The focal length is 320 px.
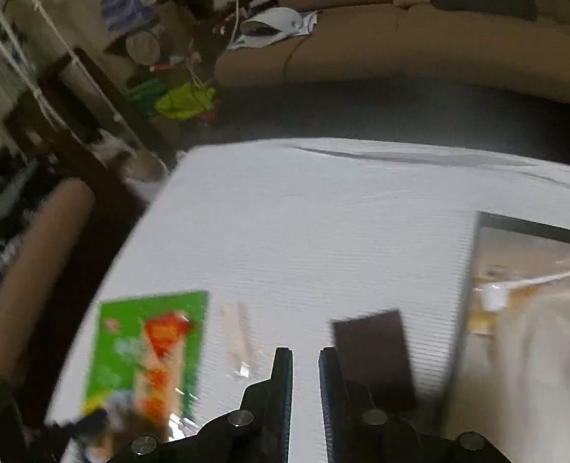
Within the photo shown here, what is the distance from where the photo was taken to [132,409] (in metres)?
0.307

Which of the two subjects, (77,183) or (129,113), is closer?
(77,183)

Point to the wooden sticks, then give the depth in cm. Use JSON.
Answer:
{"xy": [237, 337], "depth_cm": 32.6}

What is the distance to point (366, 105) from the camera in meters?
0.842

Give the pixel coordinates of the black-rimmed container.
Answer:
[567, 239]

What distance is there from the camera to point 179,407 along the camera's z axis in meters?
0.289

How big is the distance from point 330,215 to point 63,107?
1.485 meters

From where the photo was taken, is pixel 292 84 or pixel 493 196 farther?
pixel 292 84

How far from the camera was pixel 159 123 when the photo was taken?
1435mm

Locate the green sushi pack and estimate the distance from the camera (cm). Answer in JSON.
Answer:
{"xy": [149, 347], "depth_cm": 35.0}

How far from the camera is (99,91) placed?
104.8cm

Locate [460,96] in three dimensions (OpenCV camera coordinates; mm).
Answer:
(444, -367, 681)

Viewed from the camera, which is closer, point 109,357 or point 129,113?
point 109,357

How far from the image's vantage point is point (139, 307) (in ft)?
1.302

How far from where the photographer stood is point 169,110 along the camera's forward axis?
1256 millimetres

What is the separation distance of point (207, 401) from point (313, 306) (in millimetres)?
151

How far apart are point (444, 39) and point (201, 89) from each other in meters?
0.915

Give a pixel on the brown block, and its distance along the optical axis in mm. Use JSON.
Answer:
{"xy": [376, 352], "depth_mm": 262}

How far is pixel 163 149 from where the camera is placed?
139.5 centimetres

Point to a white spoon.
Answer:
(532, 280)

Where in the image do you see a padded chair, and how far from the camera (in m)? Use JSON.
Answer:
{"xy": [35, 280], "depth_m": 0.678}

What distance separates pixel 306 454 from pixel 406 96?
2.744ft

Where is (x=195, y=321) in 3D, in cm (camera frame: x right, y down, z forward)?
(-10.5, 10.3, 35.0)
